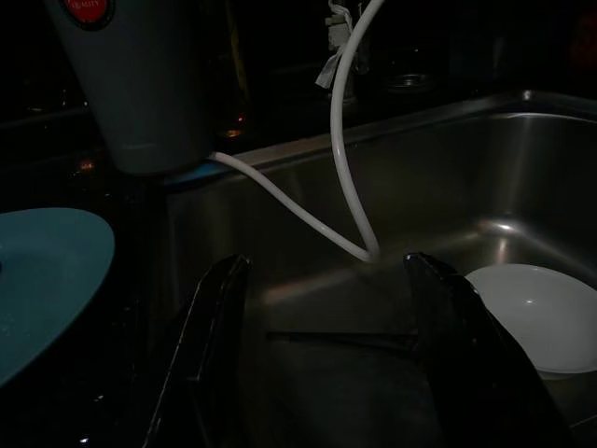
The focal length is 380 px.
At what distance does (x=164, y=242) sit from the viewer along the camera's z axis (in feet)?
1.040

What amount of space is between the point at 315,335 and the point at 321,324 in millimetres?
21

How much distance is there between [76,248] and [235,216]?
196 millimetres

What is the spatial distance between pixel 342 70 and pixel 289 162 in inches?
5.24

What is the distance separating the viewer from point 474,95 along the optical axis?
0.515 meters

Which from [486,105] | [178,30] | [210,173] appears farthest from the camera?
[486,105]

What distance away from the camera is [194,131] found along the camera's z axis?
0.385 metres

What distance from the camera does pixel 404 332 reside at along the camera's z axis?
46.5 cm

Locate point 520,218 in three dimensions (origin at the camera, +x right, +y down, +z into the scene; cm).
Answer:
(31.7, -0.8, 54.2)

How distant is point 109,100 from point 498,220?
520mm

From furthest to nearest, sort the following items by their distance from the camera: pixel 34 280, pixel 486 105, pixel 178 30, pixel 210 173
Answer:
pixel 486 105 → pixel 210 173 → pixel 178 30 → pixel 34 280

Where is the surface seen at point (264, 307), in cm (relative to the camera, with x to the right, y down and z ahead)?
(-4.6, 10.8, 49.2)

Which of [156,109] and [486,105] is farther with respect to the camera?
[486,105]

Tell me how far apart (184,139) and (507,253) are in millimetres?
454

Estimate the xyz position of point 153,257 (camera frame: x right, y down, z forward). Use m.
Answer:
(-0.109, 0.025, 0.282)

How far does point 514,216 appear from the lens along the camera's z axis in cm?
54.6

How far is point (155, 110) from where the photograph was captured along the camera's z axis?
1.156ft

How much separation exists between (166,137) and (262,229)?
6.08 inches

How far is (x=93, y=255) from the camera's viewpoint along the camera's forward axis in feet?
0.824

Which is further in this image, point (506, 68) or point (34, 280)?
point (506, 68)

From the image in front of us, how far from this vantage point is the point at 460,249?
545 mm

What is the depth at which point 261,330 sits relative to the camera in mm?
470

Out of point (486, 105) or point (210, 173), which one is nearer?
point (210, 173)
